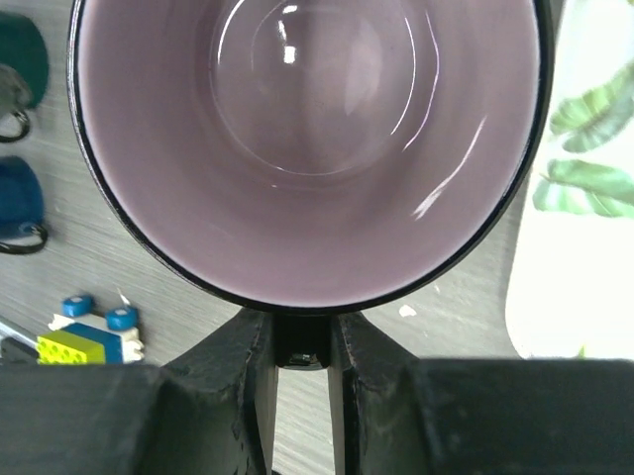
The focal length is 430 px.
**Distance from camera to the point at (196, 98): does it exceed 5.9 centimeters? Yes or no?**
yes

**Distance from camera to the point at (595, 339): does it exceed 46 centimeters? Yes or no?**
no

**Distance from camera to the point at (68, 135): does it exceed 20 centimeters? Yes or no?**
yes

**Distance from camera to the point at (197, 337): does it exceed 18 centimeters? Yes or no?**
yes

**Distance from camera to the point at (617, 297): does it exceed 40 centimeters? Yes or no?**
no

**Distance from camera to the point at (354, 182): does it exceed 8.1 centimeters? Yes or no?**
yes

**Depth of the point at (407, 249) from the viewer? Round it.**
10 centimeters

**If you stretched a string from the point at (407, 249) straight to the point at (617, 297), how long would it be? Round it.**
20 centimeters

